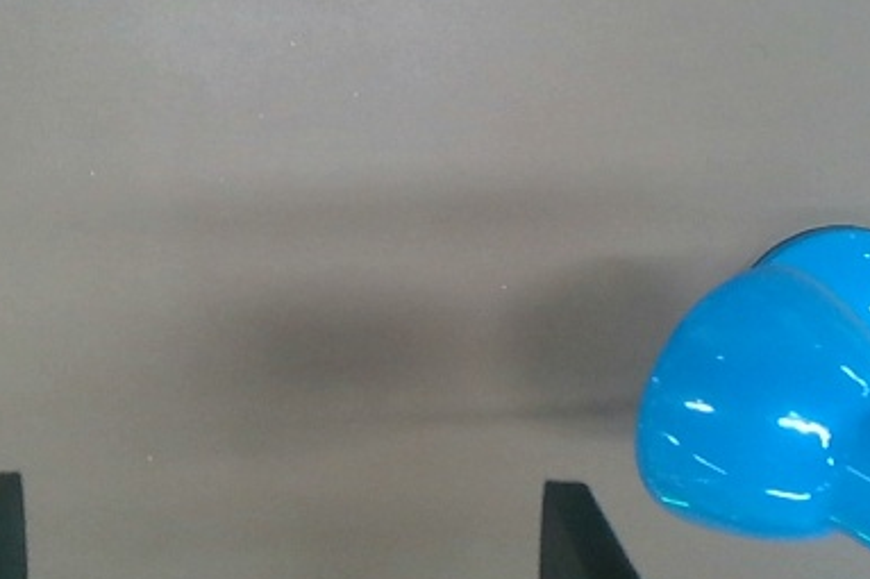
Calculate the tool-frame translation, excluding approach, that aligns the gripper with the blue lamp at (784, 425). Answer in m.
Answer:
right 0.174, then down 0.050
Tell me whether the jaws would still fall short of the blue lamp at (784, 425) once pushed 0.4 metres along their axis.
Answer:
no
